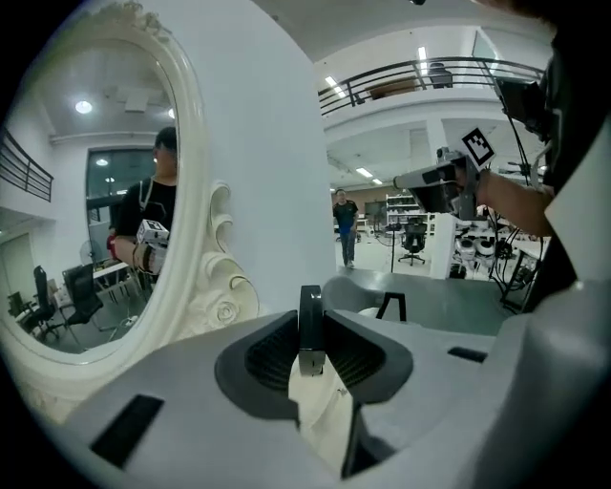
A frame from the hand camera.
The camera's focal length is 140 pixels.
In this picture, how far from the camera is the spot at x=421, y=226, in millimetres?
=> 3128 millimetres
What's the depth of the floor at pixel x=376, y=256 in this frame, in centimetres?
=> 339.9 centimetres
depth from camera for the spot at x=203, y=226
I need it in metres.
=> 0.202 metres
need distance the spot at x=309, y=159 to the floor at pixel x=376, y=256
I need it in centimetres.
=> 341.5 centimetres
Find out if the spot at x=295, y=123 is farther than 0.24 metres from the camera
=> yes
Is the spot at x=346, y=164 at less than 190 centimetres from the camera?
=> no
